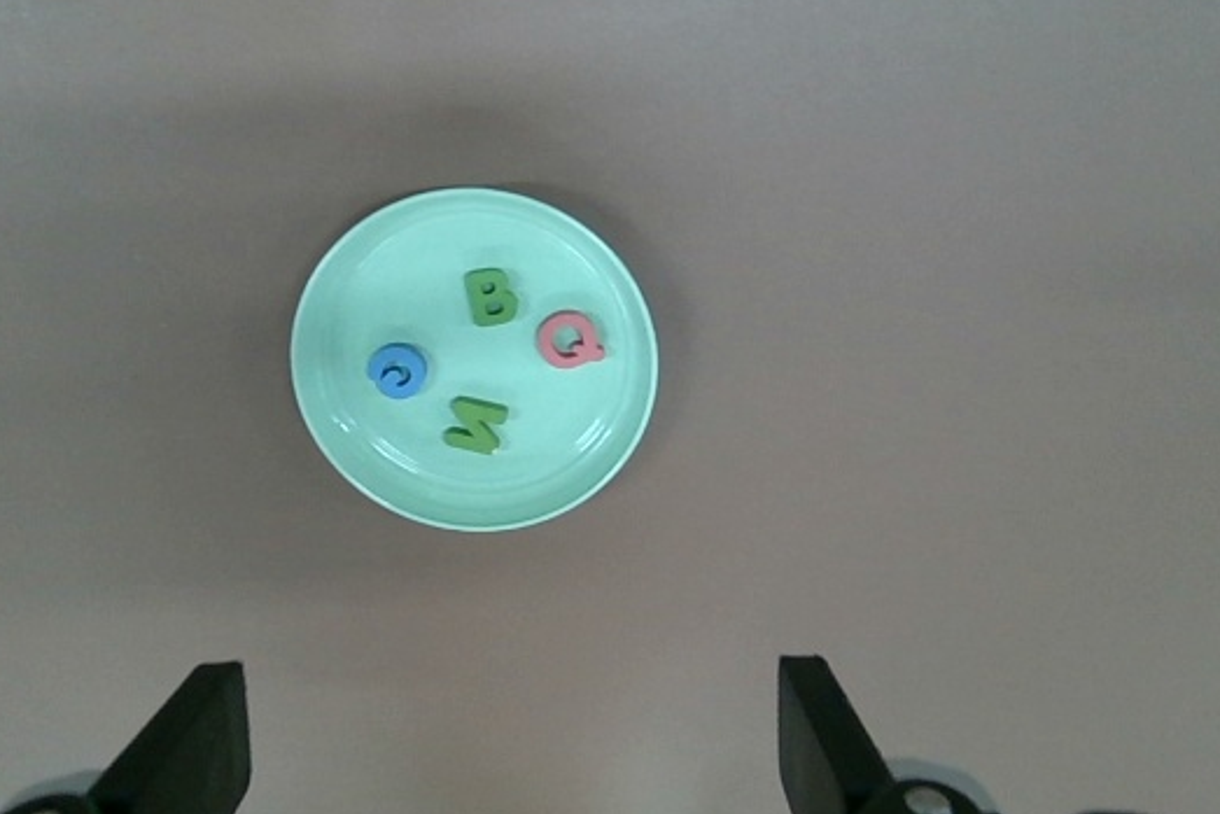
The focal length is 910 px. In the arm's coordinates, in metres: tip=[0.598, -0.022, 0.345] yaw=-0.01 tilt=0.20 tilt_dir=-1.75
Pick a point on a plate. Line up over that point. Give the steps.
Plate: at (323, 369)
Spot straight below the gripper: (566, 258)
Error right in the image ≈ -0.136 m
Error up in the image ≈ -0.059 m
Image right, in the arm's axes = (cos(yaw), sin(yaw)) = (cos(-0.01), sin(-0.01)) = (1.000, -0.010)
Image up, in the arm's axes = (-sin(yaw), cos(yaw)) = (0.010, 1.000)
Move = error right × image right + error up × image up = -0.136 × (1.000, -0.010) + (-0.059) × (0.010, 1.000) = (-0.137, -0.058) m
New position = tip + move = (0.598, -0.022) + (-0.137, -0.058) = (0.461, -0.080) m
Length of the move = √((-0.137)² + (-0.058)²) = 0.149 m
Lined up before the move (within 0.02 m)? 0.149 ≥ 0.02, so no
